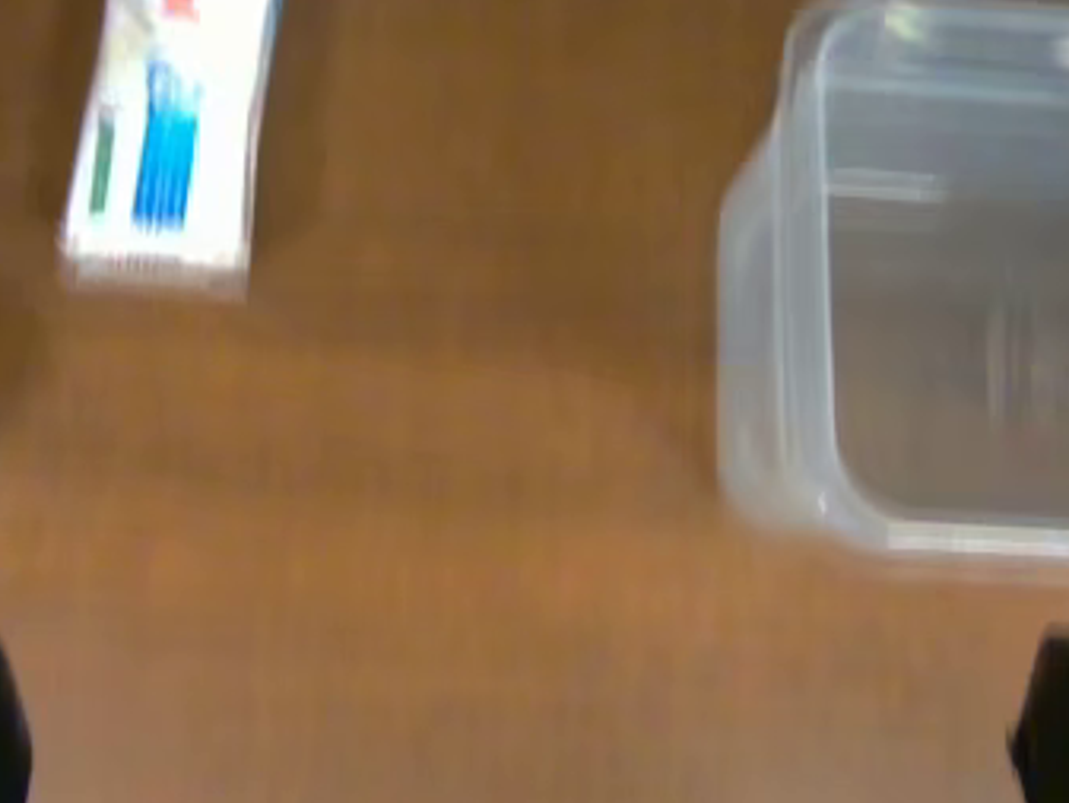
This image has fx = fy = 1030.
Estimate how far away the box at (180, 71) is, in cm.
28.7
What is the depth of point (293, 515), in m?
0.302
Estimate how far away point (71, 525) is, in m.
0.293
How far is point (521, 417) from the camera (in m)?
0.317
